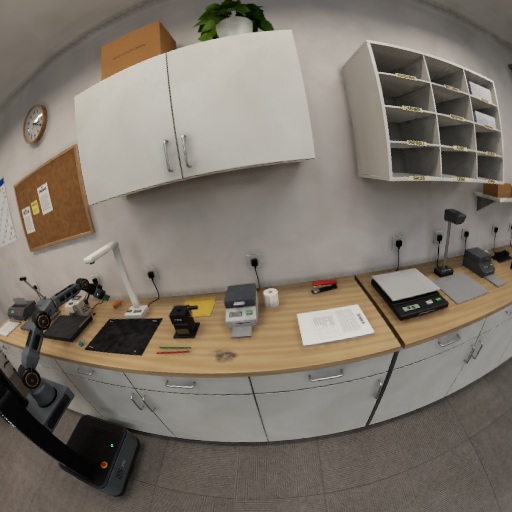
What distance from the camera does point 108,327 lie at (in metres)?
1.080

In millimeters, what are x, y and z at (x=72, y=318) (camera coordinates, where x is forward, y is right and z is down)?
(1133, -1219, 415)

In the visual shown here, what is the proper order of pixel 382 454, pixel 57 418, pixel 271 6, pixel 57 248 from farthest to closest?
pixel 57 248, pixel 382 454, pixel 271 6, pixel 57 418

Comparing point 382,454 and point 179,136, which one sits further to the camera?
point 382,454

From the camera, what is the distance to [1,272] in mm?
1401

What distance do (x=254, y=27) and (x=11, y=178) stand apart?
214.3cm

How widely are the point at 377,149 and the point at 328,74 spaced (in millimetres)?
509

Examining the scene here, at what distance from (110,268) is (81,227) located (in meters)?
0.347

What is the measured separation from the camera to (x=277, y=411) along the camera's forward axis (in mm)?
900

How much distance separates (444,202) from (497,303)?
0.713 meters

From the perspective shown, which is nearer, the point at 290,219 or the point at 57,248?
the point at 290,219

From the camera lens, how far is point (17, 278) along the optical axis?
4.618 feet

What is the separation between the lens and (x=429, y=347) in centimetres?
75.5

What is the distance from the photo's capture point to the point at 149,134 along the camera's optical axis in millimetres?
731

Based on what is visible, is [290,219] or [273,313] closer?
[273,313]

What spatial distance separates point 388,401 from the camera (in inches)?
35.52

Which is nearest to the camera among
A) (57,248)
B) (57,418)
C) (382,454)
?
(57,418)

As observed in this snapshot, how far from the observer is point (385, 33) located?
71.4 cm

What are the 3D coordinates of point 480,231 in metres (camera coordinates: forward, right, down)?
(1.132, 1.712, -0.187)

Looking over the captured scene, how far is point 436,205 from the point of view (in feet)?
3.593

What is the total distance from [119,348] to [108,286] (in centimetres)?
63.4

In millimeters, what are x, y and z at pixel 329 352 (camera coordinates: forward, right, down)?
(771, 275, 361)

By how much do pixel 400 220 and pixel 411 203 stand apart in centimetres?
12.8
